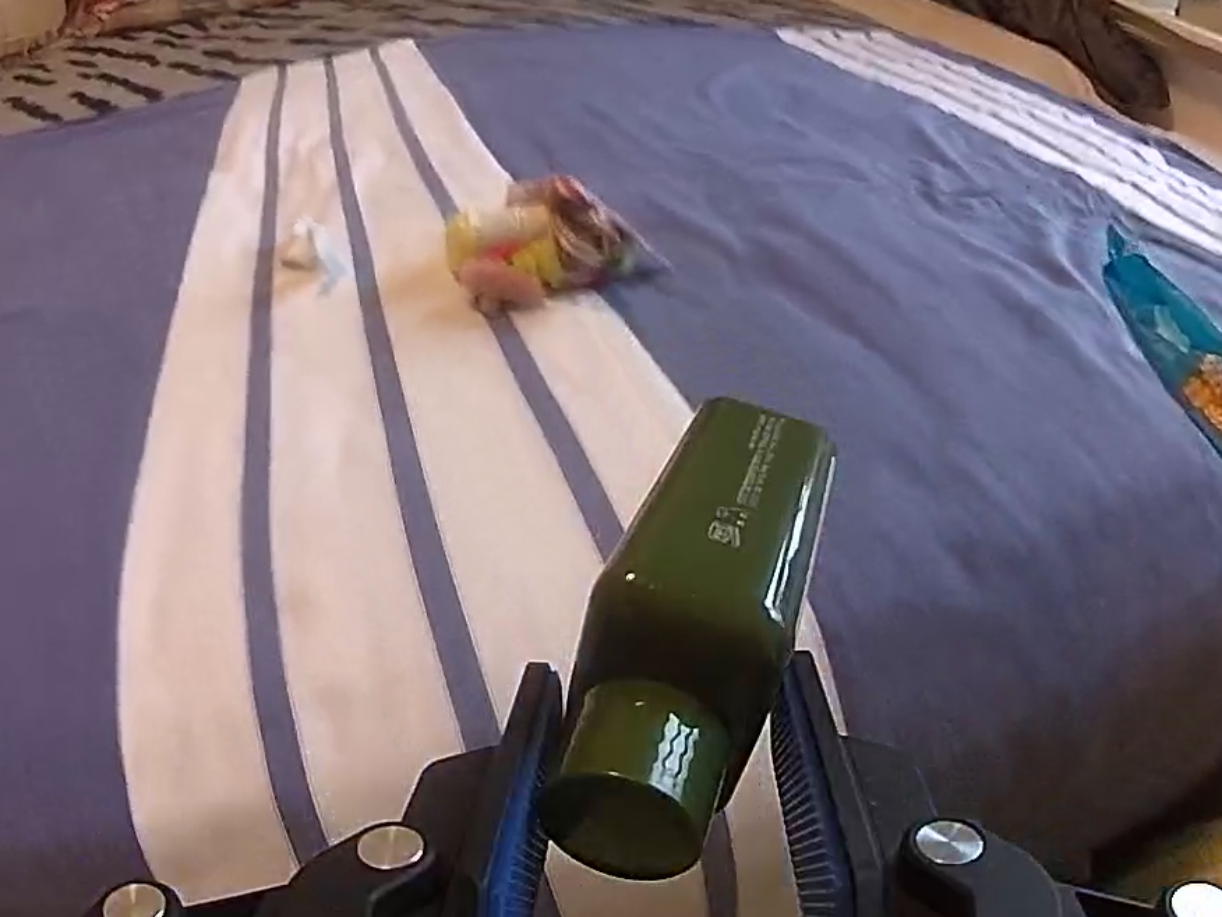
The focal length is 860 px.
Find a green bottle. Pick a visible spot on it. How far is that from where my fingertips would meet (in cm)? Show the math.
Where the fingertips would meet: at (671, 694), depth ≈ 13.1 cm
Green bottle: at (696, 605), depth ≈ 10.2 cm
Ahead = object depth - fingertip depth = 10.2 - 13.1 = -2.9 cm
Right of the fingertips ≈ 0.3 cm
Down from the fingertips ≈ -1.9 cm
Total distance = √(ahead² + right² + down²) = √((-2.9)² + 0.3² + (-1.9)²) = 3.5 cm
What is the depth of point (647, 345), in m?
0.34
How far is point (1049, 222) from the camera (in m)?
0.51
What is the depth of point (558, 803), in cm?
9.4
